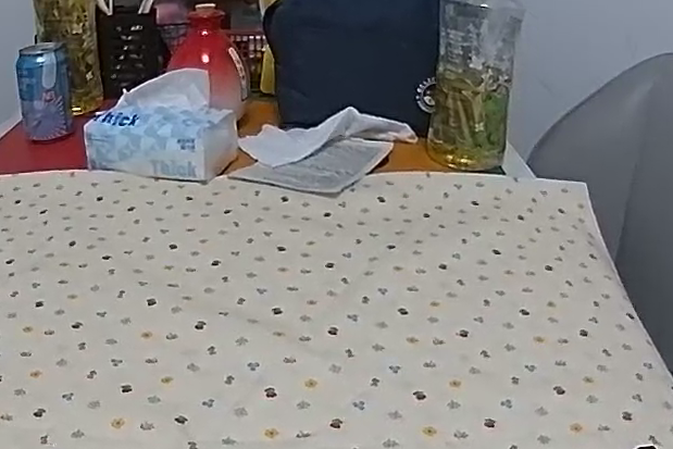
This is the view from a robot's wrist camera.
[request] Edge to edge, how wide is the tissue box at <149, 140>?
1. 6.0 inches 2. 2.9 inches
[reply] 2
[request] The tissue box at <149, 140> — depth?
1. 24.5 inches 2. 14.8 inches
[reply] 1
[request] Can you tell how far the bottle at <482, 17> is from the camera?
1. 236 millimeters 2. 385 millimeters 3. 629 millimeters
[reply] 3
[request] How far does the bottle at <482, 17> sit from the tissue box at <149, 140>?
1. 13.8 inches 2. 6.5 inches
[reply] 1
